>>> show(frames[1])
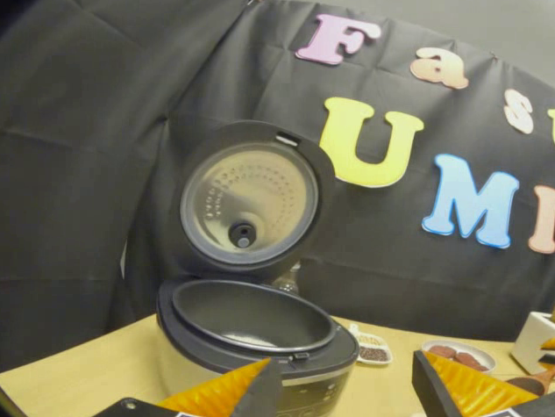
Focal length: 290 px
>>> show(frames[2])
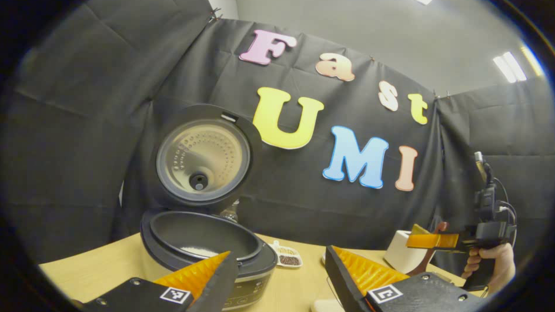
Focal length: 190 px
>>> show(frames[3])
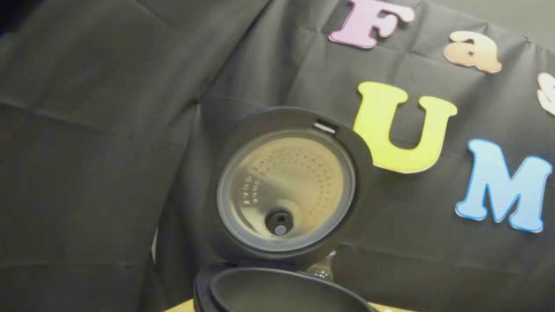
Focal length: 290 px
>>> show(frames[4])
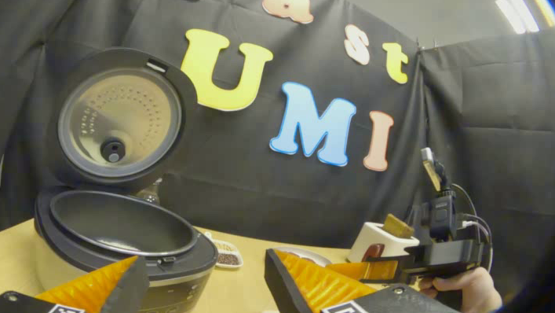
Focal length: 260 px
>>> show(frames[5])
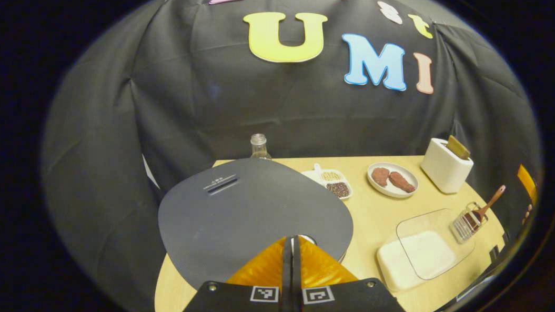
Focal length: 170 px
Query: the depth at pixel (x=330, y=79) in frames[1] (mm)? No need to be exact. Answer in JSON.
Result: {"value_mm": 924}
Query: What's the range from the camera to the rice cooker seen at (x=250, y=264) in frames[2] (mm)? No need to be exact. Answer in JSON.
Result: {"value_mm": 248}
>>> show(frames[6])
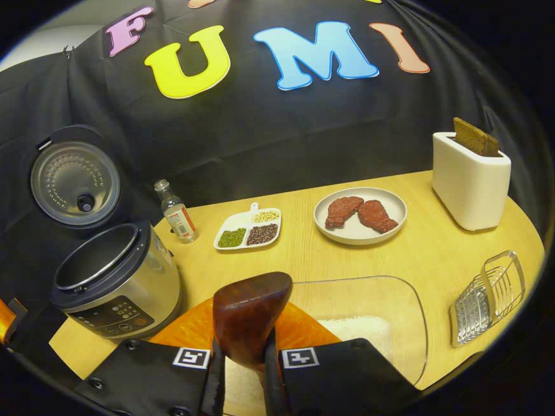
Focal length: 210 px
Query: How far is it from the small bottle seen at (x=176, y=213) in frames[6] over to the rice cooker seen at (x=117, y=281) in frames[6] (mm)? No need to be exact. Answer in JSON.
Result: {"value_mm": 304}
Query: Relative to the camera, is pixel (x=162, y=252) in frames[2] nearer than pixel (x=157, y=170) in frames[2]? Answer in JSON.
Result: {"value": true}
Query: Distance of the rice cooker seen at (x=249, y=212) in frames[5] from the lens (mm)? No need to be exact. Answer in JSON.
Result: {"value_mm": 204}
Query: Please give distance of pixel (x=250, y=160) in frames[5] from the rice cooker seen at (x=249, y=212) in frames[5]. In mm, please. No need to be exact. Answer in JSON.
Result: {"value_mm": 129}
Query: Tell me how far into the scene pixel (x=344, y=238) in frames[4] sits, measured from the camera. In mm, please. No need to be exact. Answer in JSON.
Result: {"value_mm": 1170}
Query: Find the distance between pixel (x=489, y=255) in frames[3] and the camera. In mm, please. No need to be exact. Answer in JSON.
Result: {"value_mm": 688}
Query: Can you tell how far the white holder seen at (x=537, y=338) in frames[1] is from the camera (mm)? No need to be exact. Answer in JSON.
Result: {"value_mm": 410}
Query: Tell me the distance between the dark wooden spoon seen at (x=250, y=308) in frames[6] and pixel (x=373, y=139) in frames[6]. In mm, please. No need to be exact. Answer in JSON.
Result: {"value_mm": 679}
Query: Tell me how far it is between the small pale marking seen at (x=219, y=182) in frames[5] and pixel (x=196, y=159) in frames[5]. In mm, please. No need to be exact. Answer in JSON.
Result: {"value_mm": 521}
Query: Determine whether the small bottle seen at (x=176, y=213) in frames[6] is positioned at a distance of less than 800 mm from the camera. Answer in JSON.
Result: {"value": true}
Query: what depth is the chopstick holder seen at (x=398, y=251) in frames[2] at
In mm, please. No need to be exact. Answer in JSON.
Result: {"value_mm": 558}
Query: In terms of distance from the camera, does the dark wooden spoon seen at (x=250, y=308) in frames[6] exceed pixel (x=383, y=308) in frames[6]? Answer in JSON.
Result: {"value": false}
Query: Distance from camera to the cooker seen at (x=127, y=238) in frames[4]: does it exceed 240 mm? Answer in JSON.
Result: {"value": true}
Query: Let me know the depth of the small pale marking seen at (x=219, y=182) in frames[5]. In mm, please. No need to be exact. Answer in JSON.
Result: {"value_mm": 258}
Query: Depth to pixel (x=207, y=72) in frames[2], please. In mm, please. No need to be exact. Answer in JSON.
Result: {"value_mm": 877}
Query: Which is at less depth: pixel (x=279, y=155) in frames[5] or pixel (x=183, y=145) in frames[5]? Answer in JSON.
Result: {"value": "pixel (x=183, y=145) in frames[5]"}
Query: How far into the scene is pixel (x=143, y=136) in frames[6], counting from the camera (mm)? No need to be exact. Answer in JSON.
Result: {"value_mm": 576}
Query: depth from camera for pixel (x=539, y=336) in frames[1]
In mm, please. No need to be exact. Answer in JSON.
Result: {"value_mm": 408}
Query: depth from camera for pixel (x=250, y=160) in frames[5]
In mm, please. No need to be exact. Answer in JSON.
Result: {"value_mm": 310}
